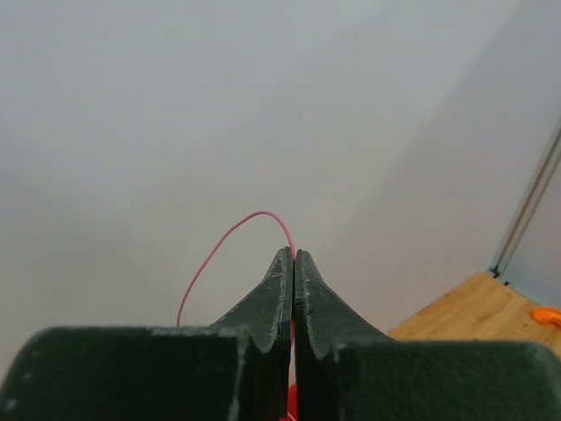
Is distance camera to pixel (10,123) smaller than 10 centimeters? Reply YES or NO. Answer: NO
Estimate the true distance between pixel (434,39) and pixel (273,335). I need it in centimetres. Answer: 44.0
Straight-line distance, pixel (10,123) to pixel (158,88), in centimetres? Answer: 8.9
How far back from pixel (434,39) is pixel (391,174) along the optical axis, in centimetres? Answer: 7.0
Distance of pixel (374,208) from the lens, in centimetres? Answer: 49.8
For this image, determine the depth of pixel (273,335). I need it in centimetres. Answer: 7.1
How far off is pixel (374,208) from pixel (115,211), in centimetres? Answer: 32.6
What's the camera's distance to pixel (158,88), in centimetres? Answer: 26.4
